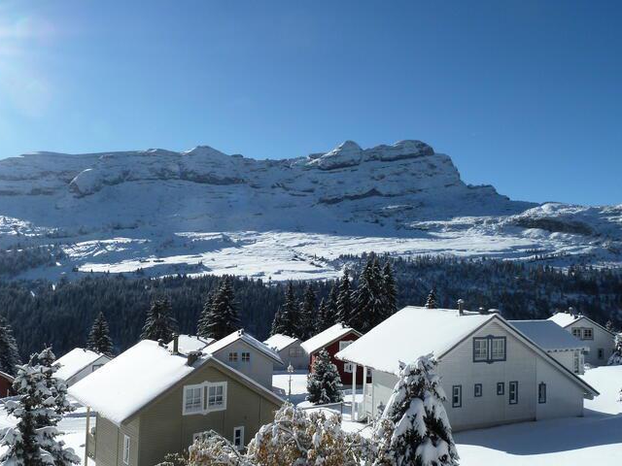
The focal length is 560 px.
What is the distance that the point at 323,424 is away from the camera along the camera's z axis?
12.5 m

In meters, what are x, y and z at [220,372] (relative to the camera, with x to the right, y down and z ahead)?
(-3.89, 5.99, 23.65)

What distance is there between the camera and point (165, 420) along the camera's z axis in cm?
2207

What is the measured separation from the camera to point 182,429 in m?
22.5

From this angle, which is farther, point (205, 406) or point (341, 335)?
point (341, 335)

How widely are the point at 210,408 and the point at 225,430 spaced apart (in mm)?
1332

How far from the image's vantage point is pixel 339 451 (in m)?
12.2

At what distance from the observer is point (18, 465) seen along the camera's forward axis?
1813 cm

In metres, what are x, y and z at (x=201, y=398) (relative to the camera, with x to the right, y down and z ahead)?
(-4.58, 6.95, 23.11)

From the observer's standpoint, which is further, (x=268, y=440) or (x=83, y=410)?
(x=83, y=410)

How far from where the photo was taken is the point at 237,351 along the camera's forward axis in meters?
50.1

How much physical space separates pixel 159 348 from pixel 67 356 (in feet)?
172

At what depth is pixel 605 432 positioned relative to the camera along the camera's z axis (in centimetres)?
2518

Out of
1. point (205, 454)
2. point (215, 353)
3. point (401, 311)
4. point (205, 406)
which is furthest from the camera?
point (215, 353)

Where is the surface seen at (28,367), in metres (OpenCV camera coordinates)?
(-9.48, 4.53, 18.39)

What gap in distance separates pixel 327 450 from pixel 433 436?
3733mm

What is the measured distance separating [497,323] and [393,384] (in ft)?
20.5

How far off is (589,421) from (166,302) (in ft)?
181

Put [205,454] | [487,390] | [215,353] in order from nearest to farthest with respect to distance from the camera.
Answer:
[205,454] → [487,390] → [215,353]

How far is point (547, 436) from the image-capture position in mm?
25946

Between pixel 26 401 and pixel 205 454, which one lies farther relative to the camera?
pixel 26 401

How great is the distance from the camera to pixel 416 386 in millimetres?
14841

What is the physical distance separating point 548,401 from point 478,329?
626cm
